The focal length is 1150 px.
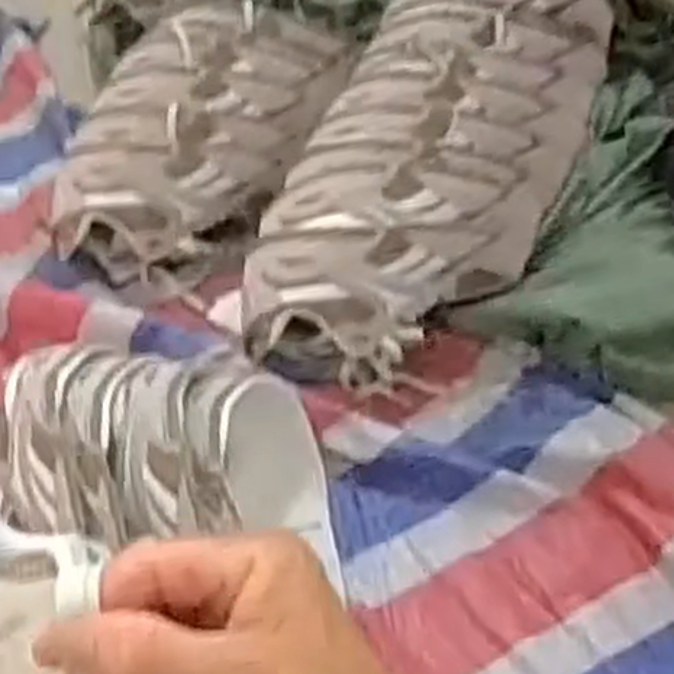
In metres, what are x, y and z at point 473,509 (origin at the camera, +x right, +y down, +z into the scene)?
(0.105, 0.137, 0.952)

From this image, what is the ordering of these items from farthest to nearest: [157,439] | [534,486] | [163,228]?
[163,228]
[534,486]
[157,439]

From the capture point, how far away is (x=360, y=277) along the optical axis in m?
0.966

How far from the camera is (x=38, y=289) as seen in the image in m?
1.034

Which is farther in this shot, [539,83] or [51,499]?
[539,83]

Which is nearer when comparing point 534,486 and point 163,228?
point 534,486

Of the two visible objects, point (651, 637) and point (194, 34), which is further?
point (194, 34)

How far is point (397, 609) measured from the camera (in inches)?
35.38

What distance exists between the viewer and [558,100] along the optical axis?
1153 millimetres

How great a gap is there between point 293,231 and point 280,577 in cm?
69.1

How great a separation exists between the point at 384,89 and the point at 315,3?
0.851 feet

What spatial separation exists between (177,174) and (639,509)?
48.5 cm

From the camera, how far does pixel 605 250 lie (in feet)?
3.533

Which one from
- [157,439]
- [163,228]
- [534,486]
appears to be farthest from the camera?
[163,228]

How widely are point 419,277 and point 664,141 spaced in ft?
1.032

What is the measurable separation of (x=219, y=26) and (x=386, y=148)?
251mm

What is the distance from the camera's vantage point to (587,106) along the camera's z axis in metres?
1.171

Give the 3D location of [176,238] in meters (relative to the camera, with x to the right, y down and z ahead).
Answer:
(-0.153, -0.093, 1.075)

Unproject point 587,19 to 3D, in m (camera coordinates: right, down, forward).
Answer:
(0.261, -0.338, 1.266)

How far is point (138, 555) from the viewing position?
0.328 meters

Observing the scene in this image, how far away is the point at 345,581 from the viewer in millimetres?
913

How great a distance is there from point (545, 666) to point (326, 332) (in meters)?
0.303

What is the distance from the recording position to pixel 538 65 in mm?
1188
